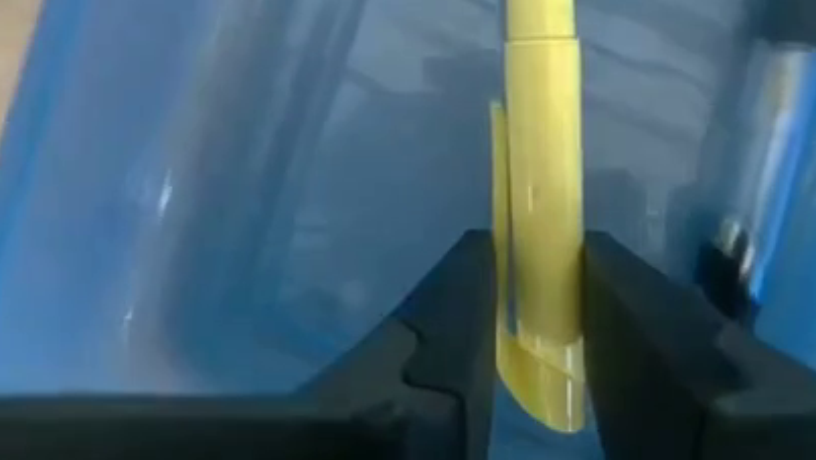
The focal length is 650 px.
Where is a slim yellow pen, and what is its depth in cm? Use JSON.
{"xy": [535, 102], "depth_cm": 9.9}
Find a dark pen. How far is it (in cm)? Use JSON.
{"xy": [802, 23], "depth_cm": 11.0}
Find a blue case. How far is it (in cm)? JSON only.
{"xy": [199, 183], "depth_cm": 11.8}
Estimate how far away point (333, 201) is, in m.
0.118
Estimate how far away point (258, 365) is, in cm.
12.0
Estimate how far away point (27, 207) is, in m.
0.119
